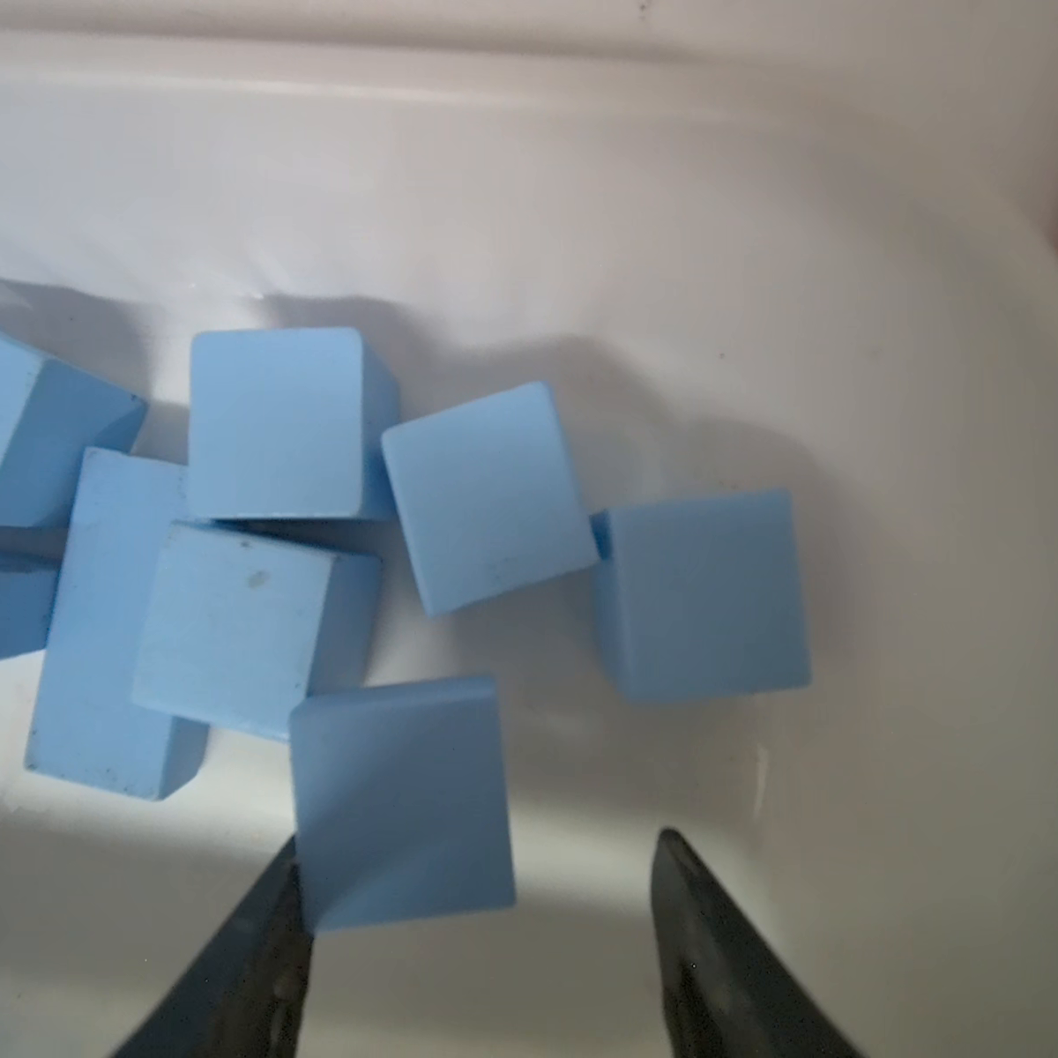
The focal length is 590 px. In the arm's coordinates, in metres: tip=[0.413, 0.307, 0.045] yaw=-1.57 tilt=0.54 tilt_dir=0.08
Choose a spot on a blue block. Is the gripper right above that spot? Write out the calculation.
Blue block: pixel (405, 850)
Where the gripper would land: (488, 863)
Offset right in the image ≈ -0.011 m
Offset up in the image ≈ 0.008 m
Image right, in the arm's axes = (cos(yaw), sin(yaw)) = (cos(-1.57), sin(-1.57)) = (0.001, -1.000)
Image up, in the arm's axes = (-sin(yaw), cos(yaw)) = (1.000, 0.001)
Move = offset right × image right + offset up × image up = -0.011 × (0.001, -1.000) + 0.008 × (1.000, 0.001) = (0.008, 0.011) m
Target = tip + move = (0.413, 0.307) + (0.008, 0.011) = (0.421, 0.318) m
Length of the move = √(0.008² + 0.011²) = 0.014 m
Lined up (within 0.02 m)? 0.014 < 0.02, so yes
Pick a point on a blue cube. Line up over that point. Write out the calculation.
Blue cube: pixel (481, 465)
Where the gripper would land: (488, 863)
Offset right in the image ≈ -0.002 m
Offset up in the image ≈ 0.059 m
Image right, in the arm's axes = (cos(yaw), sin(yaw)) = (cos(-1.57), sin(-1.57)) = (0.001, -1.000)
Image up, in the arm's axes = (-sin(yaw), cos(yaw)) = (1.000, 0.001)
Move = offset right × image right + offset up × image up = -0.002 × (0.001, -1.000) + 0.059 × (1.000, 0.001) = (0.059, 0.002) m
Target = tip + move = (0.413, 0.307) + (0.059, 0.002) = (0.472, 0.309) m
Length of the move = √(0.059² + 0.002²) = 0.059 m
Already lined up (within 0.02 m)? 0.059 ≥ 0.02, so no
